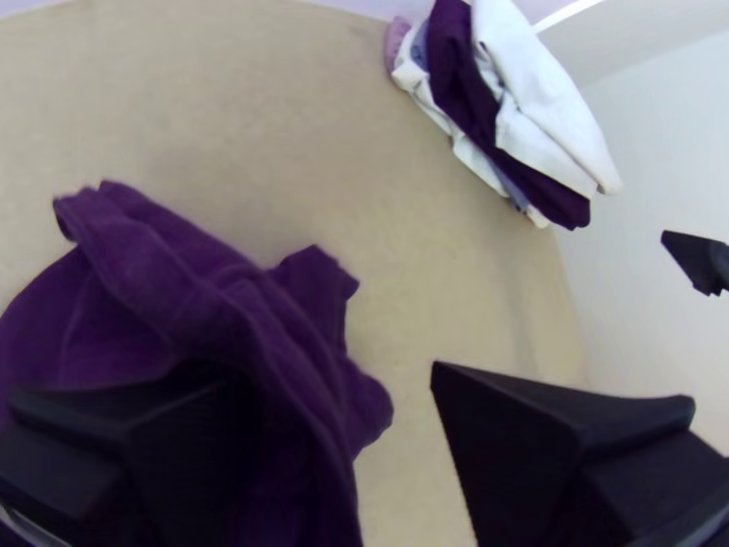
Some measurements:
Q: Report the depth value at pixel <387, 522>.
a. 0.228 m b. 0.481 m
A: a. 0.228 m
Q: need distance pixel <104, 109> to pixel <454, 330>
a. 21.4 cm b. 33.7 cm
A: b. 33.7 cm
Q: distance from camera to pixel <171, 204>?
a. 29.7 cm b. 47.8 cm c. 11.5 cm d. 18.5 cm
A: d. 18.5 cm
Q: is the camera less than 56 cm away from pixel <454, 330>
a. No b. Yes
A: b. Yes
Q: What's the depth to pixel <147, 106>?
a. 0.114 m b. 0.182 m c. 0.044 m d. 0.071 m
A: b. 0.182 m
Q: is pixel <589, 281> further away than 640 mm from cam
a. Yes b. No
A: a. Yes
